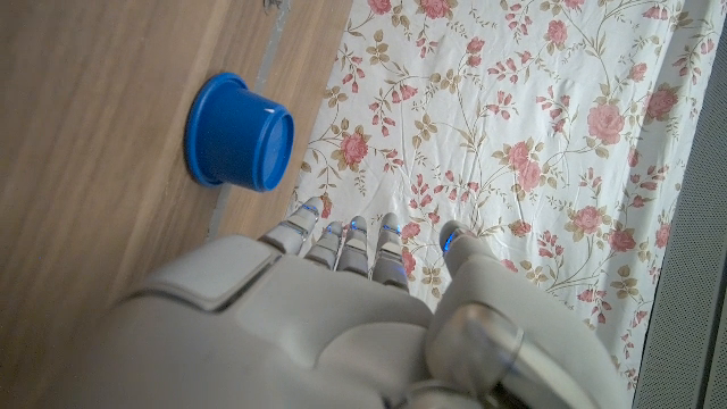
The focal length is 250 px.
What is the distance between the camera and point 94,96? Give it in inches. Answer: Around 4.1 inches.
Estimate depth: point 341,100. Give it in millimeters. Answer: Depth: 517 millimeters.
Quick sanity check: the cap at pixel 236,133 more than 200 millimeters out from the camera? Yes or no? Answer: no
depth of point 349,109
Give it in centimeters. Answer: About 51.8 centimeters.
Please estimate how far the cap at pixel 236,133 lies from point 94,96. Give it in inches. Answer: That's roughly 2.7 inches.
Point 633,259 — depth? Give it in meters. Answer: Somewhere near 0.571 meters.
